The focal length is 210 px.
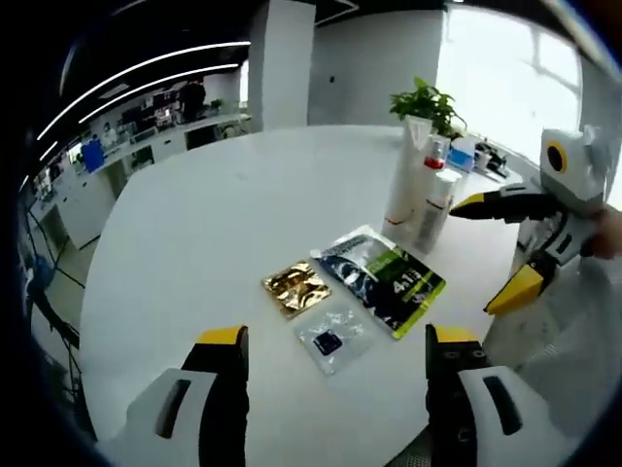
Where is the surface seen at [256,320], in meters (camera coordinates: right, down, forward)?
(-0.081, 0.087, 0.200)

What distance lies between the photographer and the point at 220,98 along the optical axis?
10.838 ft

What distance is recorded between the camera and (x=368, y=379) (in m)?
0.159

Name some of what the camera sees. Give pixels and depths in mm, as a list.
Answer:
- dark square (333, 338): 193 mm
- white table (194, 224): 319 mm
- gold foil sachet (297, 288): 238 mm
- potted plant (426, 97): 762 mm

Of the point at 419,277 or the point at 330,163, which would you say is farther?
the point at 330,163

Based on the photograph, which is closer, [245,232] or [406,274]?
[406,274]

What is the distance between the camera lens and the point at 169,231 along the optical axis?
0.983 feet

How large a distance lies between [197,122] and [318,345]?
3129 mm

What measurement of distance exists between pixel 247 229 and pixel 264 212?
0.053 meters

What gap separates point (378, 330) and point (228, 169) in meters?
0.559

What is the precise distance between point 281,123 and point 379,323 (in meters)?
2.883

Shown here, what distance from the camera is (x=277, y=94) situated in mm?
2108

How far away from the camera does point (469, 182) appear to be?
0.612m

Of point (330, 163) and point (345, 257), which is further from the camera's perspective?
point (330, 163)

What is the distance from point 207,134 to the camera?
2.393m

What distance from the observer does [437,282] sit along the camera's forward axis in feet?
0.823

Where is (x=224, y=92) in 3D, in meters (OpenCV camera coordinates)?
(-2.385, -3.291, 3.277)

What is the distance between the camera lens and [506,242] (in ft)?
1.124
